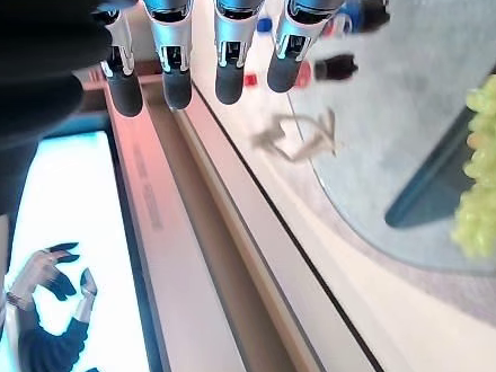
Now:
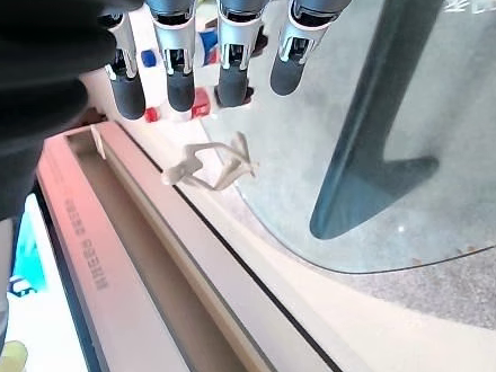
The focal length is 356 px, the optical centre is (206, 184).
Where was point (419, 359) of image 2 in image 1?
[460, 361]
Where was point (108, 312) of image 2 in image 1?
[160, 253]
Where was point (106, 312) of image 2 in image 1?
[158, 253]
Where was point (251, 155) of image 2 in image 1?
[337, 133]
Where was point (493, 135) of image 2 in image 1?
out of view
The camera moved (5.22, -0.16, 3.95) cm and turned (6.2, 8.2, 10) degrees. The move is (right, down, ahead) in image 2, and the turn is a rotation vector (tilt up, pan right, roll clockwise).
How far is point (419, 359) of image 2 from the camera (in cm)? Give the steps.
In image 1: (460, 361)
Lens distortion: small
Without the rotation = (460, 361) rotated by (-6.2, -8.2, -10) degrees = (428, 350)
Disparity in x = 428 - 419 = 9 px, too small to triangulate
Depth ~ 108.5 cm
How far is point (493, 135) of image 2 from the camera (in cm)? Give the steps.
In image 1: out of view, so can't triangulate
Depth ~ 39.2 cm
